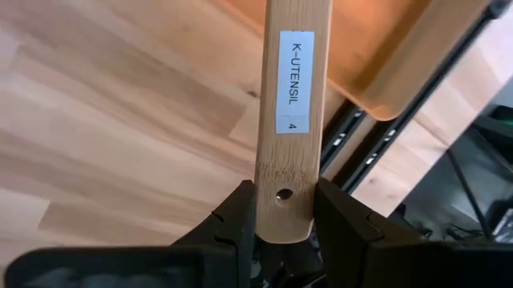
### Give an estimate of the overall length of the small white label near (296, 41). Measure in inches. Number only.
1.4

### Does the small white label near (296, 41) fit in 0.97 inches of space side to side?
yes

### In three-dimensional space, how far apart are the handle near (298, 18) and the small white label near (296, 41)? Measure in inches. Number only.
0.3

